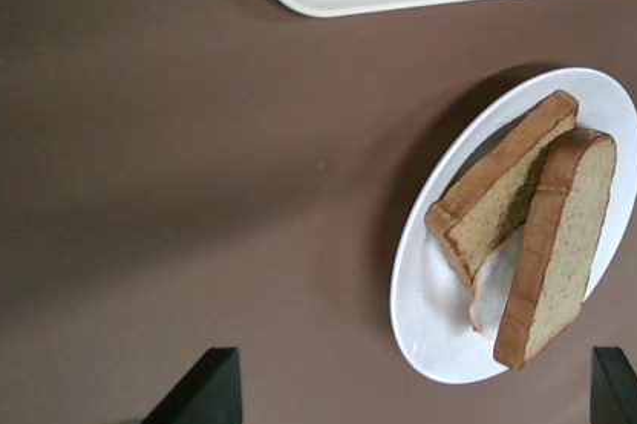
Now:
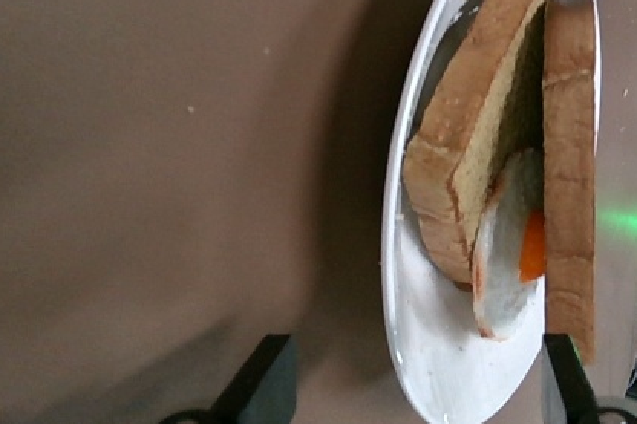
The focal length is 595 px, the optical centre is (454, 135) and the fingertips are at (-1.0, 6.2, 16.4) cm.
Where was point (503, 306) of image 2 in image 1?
[492, 316]
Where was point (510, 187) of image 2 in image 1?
[514, 243]
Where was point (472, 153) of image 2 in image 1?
[472, 220]
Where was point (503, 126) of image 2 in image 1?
[515, 204]
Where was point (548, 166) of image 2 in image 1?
[524, 240]
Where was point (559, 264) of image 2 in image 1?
[515, 301]
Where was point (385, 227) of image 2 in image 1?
[400, 244]
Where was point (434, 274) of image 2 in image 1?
[456, 281]
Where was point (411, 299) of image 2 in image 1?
[424, 290]
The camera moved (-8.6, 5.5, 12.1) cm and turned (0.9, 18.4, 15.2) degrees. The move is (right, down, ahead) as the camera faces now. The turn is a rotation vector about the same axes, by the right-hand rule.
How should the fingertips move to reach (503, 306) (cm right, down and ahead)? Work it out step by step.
In image 1: (492, 316)
Lens distortion: small
Corrected for the turn = (492, 316) rotated by (-0.9, -18.4, -15.2) degrees = (349, 339)
Parallax in x = 349 - 503 = -154 px
Pixels from centre = 349 - 454 = -105 px
Depth = (focal length × move right - pixels from centre × move ahead) / parallax = (595 × (-8.6) - (-105) × 12.1) / (-154) = (-5117 - (-1270.5)) / (-154) = -3846.5 / (-154) = 25.0 cm
Right of the camera = (x - centre x) × depth / focal length = (503 - 454) × 25.0 / 595 = 2.1 cm
Down from the camera = (y - centre y) × depth / focal length = (306 - 135) × 25.0 / 595 = 7.2 cm
Offset = (right, down, depth) - fingertips = (2.1, 7.2, 25.0) - (-1.0, 6.2, 16.4) = (3.1, 1.0, 8.6) cm
Would closing now pinch that exact spot? no
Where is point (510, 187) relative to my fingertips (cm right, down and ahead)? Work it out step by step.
In image 1: (514, 243)
Lens distortion: small
Corrected for the turn = (514, 243) rotated by (-0.9, -18.4, -15.2) degrees = (351, 260)
Parallax in x = 351 - 510 = -159 px
Pixels from centre = 351 - 454 = -103 px
Depth = (focal length × move right - pixels from centre × move ahead) / parallax = (595 × (-8.6) - (-103) × 12.1) / (-159) = (-5117 - (-1246.3)) / (-159) = -3870.7 / (-159) = 24.3 cm
Right of the camera = (x - centre x) × depth / focal length = (510 - 454) × 24.3 / 595 = 2.3 cm
Down from the camera = (y - centre y) × depth / focal length = (187 - 135) × 24.3 / 595 = 2.1 cm
Offset = (right, down, depth) - fingertips = (2.3, 2.1, 24.3) - (-1.0, 6.2, 16.4) = (3.3, -4.1, 7.9) cm
Would closing now pinch that exact spot? no
